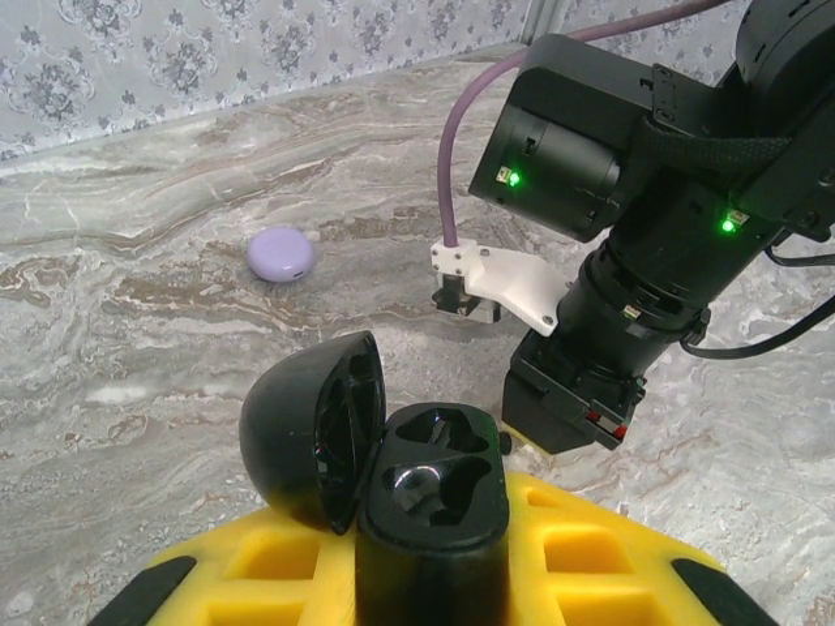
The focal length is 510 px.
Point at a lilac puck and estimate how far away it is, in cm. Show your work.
Position in the image: (279, 253)
Opposite edges: (247, 254), (313, 254)
Size in pixels = 313 - 247 = 66 px
True size ≈ 4.9 cm
Distance from the camera = focal length * true size / size in pixels = 510 * 4.9 / 66 = 37.9 cm
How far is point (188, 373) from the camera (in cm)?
33.2
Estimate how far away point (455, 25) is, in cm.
69.8
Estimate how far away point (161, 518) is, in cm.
27.5
